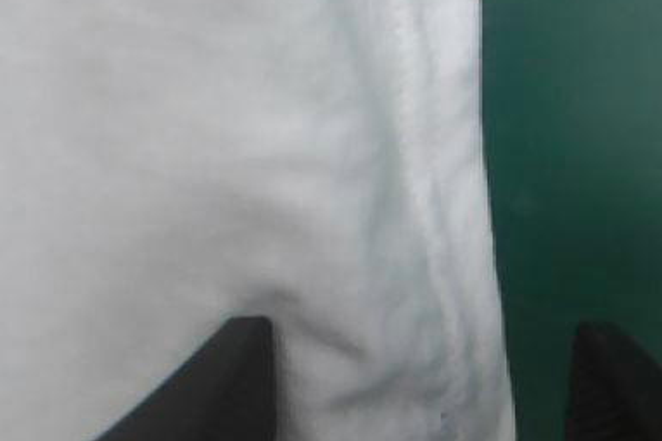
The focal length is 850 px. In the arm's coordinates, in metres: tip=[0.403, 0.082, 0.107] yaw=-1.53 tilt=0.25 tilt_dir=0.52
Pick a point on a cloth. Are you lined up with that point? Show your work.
Cloth: at (168, 97)
Spot straight below the gripper: (423, 368)
Gap right in the image ≈ -0.037 m
Gap up in the image ≈ 0.039 m
Image right, in the arm's axes = (cos(yaw), sin(yaw)) = (cos(-1.53), sin(-1.53)) = (0.041, -0.999)
Image up, in the arm's axes = (-sin(yaw), cos(yaw)) = (0.999, 0.041)
Move = gap right × image right + gap up × image up = -0.037 × (0.041, -0.999) + 0.039 × (0.999, 0.041) = (0.037, 0.039) m
Target = tip + move = (0.403, 0.082) + (0.037, 0.039) = (0.440, 0.121) m
Distance to move = √(0.037² + 0.039²) = 0.054 m
Lined up (within 0.02 m)? 0.054 ≥ 0.02, so no
